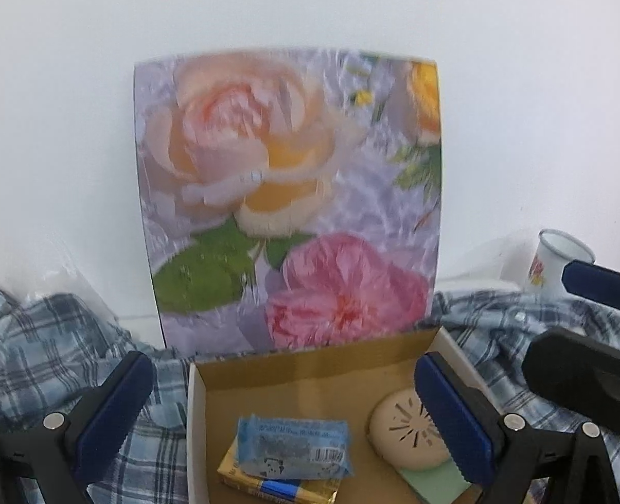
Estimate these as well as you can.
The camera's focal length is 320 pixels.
(1) Given 10 centimeters, is the spot at pixel (394, 178) nearer the camera than that? Write 1 for yes and 0 for no.
Solution: 0
(2) Need to know the nearer one: the spot at pixel (442, 467) or the spot at pixel (170, 104). Tell me briefly.
Solution: Should be the spot at pixel (442, 467).
(3) Could you work out the distance between the spot at pixel (195, 242) and the spot at pixel (394, 178) (cm)? A rough figure will do. Tell me briefly.
Solution: roughly 19 centimeters
(4) I want to know how far the spot at pixel (383, 172) is from the camera. Measure in cm. A rough figure will do. Answer in a sentence.
Solution: It's about 29 centimeters away.
(5) what is distance of the spot at pixel (288, 394) to the camera
Measure in cm. A rough figure will do. Answer in a sentence.
Solution: The spot at pixel (288, 394) sits about 26 centimeters away.
(6) Report the depth value at the spot at pixel (195, 242). Measure in cm. A rough figure will do. Tell me briefly.
Solution: Depth: 27 centimeters.
